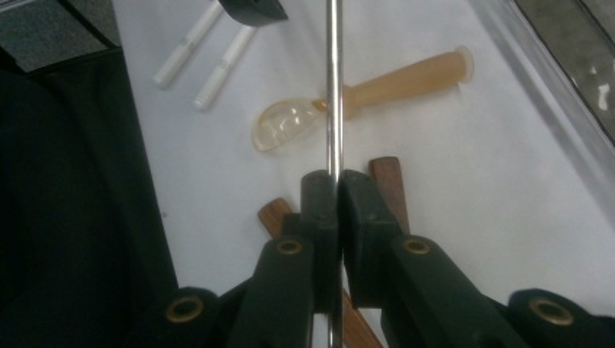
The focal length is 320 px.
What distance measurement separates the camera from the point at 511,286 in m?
0.156

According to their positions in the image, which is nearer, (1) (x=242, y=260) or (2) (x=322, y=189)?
(2) (x=322, y=189)

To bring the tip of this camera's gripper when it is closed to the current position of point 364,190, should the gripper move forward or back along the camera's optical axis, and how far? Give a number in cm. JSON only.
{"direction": "back", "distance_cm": 2.3}

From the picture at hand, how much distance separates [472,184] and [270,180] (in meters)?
0.110

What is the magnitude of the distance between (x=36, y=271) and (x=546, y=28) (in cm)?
33.2

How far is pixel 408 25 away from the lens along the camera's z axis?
0.199 meters

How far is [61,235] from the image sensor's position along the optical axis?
0.195 m

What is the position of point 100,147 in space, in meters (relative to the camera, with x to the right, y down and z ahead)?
(-0.152, -0.020, 0.231)

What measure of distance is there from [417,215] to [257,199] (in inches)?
3.39

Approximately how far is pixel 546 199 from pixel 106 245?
0.260 m

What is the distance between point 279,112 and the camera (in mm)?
178

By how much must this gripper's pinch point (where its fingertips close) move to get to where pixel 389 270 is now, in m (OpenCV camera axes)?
(0.009, 0.015, -0.042)

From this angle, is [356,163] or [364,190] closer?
[364,190]

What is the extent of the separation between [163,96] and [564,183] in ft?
0.769

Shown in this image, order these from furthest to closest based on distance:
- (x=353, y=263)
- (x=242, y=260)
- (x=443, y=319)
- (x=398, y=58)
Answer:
(x=398, y=58) → (x=242, y=260) → (x=353, y=263) → (x=443, y=319)

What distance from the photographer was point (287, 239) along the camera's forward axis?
73 millimetres

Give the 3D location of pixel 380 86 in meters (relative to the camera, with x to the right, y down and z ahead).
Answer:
(0.040, -0.049, 0.173)

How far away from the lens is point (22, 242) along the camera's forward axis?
18.9 cm

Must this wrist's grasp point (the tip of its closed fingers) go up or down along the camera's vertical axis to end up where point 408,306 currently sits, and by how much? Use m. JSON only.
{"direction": "down", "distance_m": 0.019}

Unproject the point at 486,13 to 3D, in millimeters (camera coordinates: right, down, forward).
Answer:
(114, -102, 198)

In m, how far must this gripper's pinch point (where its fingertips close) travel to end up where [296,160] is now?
0.069

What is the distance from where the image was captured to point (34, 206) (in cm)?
19.7

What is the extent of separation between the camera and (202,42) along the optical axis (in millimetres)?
201

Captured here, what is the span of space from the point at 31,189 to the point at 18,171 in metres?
0.015

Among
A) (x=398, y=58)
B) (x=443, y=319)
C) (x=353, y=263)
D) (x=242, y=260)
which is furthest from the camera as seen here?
(x=398, y=58)

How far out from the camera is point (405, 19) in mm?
200

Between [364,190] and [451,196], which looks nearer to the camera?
[364,190]
